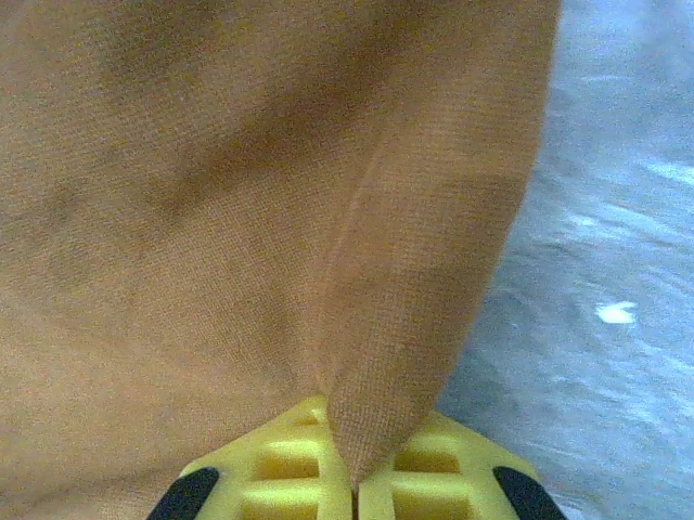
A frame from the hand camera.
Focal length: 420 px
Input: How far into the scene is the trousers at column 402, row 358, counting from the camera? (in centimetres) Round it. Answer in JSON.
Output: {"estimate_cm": 7}
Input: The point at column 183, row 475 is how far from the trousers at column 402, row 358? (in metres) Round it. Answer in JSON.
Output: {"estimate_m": 0.04}
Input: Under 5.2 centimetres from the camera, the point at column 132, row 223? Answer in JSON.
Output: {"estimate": false}
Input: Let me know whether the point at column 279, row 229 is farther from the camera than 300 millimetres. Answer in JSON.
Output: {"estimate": false}
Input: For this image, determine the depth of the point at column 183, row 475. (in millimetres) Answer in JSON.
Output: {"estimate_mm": 62}
